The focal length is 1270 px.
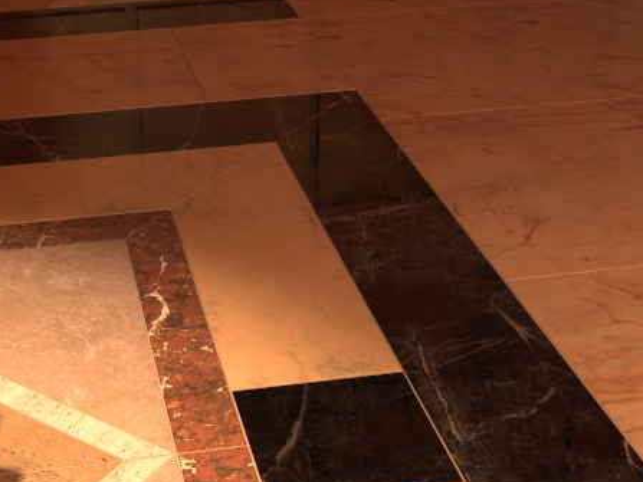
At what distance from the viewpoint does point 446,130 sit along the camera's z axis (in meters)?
2.57

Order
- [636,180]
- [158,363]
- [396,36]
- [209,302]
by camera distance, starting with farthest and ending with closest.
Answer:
1. [396,36]
2. [636,180]
3. [209,302]
4. [158,363]

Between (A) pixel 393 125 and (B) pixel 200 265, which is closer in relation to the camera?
(B) pixel 200 265

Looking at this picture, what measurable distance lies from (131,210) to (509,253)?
0.65 metres

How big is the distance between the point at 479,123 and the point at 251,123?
459mm

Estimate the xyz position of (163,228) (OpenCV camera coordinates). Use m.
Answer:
(-0.27, -0.02, 2.18)

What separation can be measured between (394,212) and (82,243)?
0.54 metres

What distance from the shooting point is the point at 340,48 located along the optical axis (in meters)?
2.99

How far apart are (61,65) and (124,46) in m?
0.18

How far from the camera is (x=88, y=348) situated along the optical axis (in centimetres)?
185

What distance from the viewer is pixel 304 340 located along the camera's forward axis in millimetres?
1890

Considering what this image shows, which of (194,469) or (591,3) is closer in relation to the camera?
(194,469)

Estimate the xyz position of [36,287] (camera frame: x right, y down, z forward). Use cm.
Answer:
(-45, 7, 200)

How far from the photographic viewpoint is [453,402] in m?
1.77

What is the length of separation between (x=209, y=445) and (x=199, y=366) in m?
0.18

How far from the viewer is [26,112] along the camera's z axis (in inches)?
103

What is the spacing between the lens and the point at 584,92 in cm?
276

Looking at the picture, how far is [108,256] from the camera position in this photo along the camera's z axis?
2088 mm

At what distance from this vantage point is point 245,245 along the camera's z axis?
2135 millimetres

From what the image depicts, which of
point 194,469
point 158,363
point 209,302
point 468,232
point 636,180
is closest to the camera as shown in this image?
point 194,469

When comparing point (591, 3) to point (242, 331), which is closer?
point (242, 331)

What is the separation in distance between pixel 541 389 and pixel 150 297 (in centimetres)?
60

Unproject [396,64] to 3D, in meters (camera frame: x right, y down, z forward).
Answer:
(0.17, -0.40, 2.90)
